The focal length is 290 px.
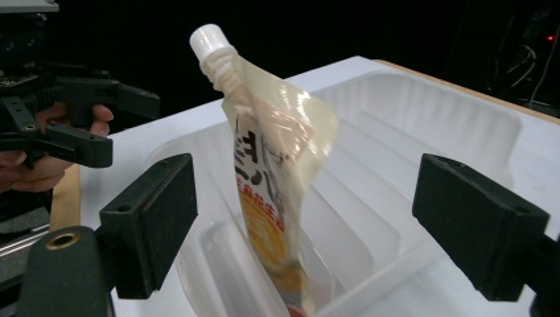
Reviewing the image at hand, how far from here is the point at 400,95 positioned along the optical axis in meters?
0.268

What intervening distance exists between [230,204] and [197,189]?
0.034 meters

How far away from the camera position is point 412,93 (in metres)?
0.260

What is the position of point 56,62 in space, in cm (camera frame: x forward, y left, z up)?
(25.9, 20.3, 8.7)

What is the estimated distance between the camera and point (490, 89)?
4.705 ft

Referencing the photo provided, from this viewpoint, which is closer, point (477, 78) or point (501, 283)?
point (501, 283)

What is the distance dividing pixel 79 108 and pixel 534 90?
189.9cm

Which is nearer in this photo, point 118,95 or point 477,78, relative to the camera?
point 118,95

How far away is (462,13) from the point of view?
1100 millimetres

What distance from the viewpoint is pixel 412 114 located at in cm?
26.3

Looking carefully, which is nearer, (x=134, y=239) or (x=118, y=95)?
(x=134, y=239)

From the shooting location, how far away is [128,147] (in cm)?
37.7

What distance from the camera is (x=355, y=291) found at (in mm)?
154

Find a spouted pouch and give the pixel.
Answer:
(271, 192)

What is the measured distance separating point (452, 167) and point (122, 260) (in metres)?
0.092

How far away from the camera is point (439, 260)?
0.700 ft

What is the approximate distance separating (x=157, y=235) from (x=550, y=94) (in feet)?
6.412

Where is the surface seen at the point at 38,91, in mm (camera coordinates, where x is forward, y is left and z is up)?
(225, 190, 52)
